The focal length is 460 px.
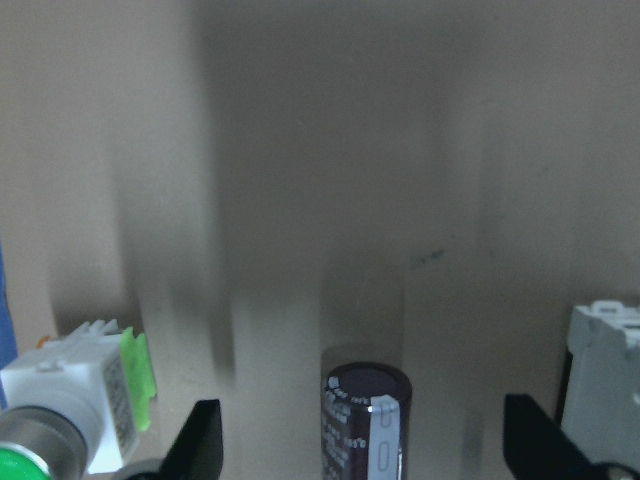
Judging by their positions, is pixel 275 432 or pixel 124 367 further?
pixel 275 432

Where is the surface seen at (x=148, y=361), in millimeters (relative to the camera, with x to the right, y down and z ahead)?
(-63, 44, 165)

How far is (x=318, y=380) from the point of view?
0.171 m

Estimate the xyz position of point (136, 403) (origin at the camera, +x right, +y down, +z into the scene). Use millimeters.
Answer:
(-62, 54, 153)

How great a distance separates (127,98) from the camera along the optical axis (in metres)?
0.146

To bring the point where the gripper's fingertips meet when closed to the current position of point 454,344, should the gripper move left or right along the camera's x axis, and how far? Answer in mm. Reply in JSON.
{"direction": "right", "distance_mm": 36}

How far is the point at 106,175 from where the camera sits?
15.2 centimetres

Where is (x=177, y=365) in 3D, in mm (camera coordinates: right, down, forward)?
(-53, 46, 168)

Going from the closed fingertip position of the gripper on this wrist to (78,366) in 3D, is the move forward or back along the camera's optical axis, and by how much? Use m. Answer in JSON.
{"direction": "back", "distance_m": 0.029}

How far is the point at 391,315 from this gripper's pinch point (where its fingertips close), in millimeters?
34

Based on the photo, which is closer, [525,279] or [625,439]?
[625,439]

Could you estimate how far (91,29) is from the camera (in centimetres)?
14.1

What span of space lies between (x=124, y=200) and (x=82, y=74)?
4.1 centimetres

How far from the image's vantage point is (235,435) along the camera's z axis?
17.6 centimetres

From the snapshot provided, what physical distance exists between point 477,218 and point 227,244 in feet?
0.281

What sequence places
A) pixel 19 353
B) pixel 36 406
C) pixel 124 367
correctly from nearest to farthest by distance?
1. pixel 36 406
2. pixel 124 367
3. pixel 19 353

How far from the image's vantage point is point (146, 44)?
143 millimetres

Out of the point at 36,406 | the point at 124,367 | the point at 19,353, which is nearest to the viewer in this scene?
the point at 36,406

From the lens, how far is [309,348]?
16.8 centimetres

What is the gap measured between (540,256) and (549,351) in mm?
37

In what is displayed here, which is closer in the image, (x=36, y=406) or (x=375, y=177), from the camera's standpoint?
(x=36, y=406)

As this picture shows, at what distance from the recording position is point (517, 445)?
13.6 cm

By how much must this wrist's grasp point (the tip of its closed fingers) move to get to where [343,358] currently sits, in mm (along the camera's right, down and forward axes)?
(-5, -15, 9)

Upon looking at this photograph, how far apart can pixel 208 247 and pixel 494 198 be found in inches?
3.88

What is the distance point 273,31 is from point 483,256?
0.101 meters

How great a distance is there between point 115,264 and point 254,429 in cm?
8.0

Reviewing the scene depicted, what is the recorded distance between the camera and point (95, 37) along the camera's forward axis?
14.2 centimetres
